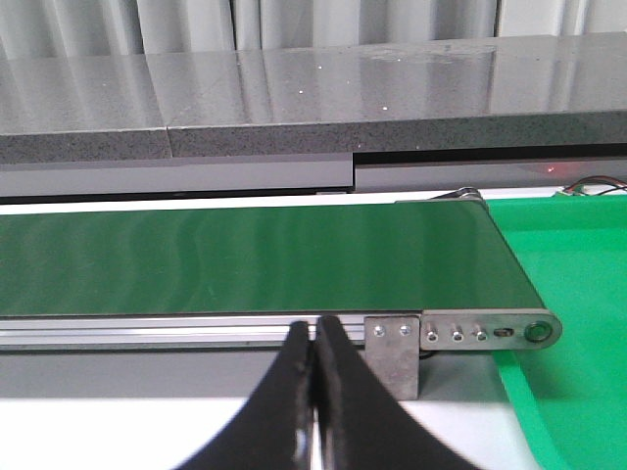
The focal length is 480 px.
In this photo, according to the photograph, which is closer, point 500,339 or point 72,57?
point 500,339

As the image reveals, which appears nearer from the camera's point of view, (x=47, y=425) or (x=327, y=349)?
(x=327, y=349)

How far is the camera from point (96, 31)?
117.9 cm

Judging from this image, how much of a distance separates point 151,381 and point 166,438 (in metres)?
0.054

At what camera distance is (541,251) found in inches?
18.42

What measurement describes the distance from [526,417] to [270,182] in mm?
428

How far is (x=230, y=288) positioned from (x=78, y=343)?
4.03 inches

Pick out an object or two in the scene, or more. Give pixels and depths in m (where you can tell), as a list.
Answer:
- green bin (568, 324)
- green conveyor belt (246, 258): 0.359 m

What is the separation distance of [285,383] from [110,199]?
62.3 cm

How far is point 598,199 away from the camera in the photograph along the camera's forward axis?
0.494 meters

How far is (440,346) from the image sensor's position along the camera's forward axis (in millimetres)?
295

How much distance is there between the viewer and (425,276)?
1.068 ft

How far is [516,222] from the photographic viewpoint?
49.9 centimetres

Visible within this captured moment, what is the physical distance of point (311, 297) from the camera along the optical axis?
0.314m

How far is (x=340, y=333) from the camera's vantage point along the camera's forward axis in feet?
0.340

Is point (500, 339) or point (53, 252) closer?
point (500, 339)

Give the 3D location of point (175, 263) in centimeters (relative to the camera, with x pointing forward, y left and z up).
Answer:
(35.9, 10.0, -3.0)

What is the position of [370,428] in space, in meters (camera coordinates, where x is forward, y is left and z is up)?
(0.070, -0.009, -0.029)
